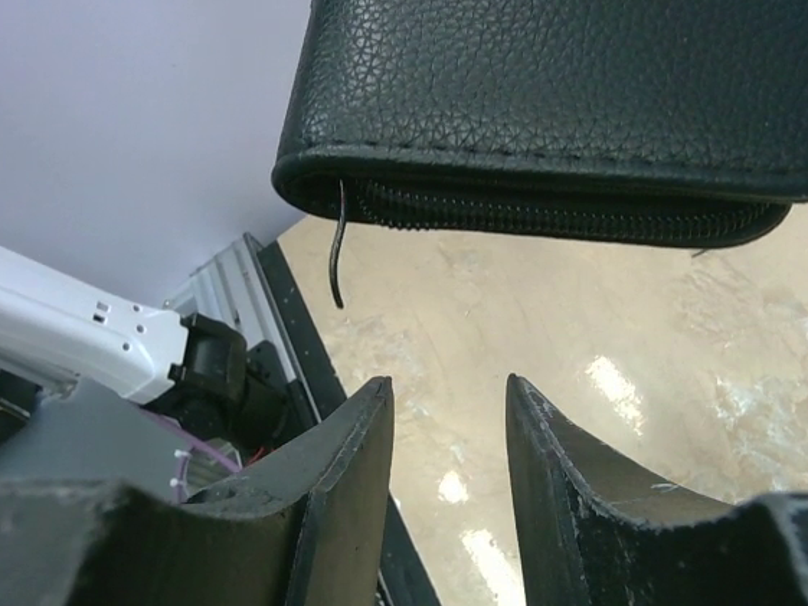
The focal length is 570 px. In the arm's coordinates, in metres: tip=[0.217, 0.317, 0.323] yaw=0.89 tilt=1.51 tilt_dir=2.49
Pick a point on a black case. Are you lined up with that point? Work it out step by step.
Black case: at (660, 105)
Spot straight below the gripper: (625, 591)
Error right in the image ≈ 0.062 m
Error up in the image ≈ 0.011 m
Image right, in the arm's axes = (cos(yaw), sin(yaw)) = (cos(0.89), sin(0.89)) = (0.629, 0.777)
Image up, in the arm's axes = (-sin(yaw), cos(yaw)) = (-0.777, 0.629)
Move = error right × image right + error up × image up = 0.062 × (0.629, 0.777) + 0.011 × (-0.777, 0.629) = (0.030, 0.055) m
New position = tip + move = (0.217, 0.317) + (0.030, 0.055) = (0.247, 0.372) m
Distance to move = √(0.030² + 0.055²) = 0.063 m
Lined up (within 0.02 m)? 0.063 ≥ 0.02, so no
